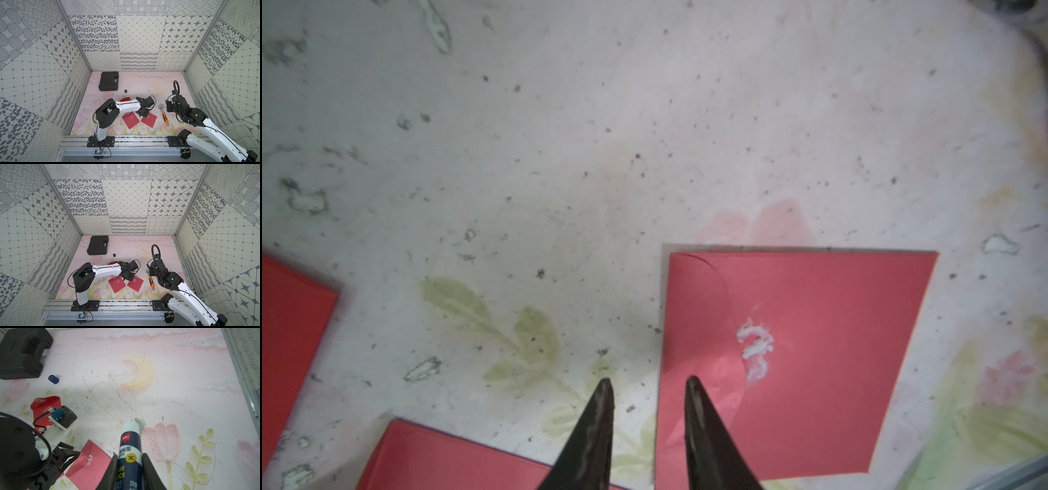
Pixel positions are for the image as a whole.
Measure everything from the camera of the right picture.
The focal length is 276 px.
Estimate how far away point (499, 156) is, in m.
0.086
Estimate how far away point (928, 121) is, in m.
0.097
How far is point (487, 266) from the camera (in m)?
0.095
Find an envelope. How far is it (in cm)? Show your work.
Position in the image: (815, 361)
Endpoints: (660, 369), (899, 371)
Apparent size = √((899 - 660)² + (371 - 369)²) = 239 px
True size ≈ 10.7 cm
Distance = focal length × true size / apparent size = 276 × 10.7 / 239 = 12.4 cm
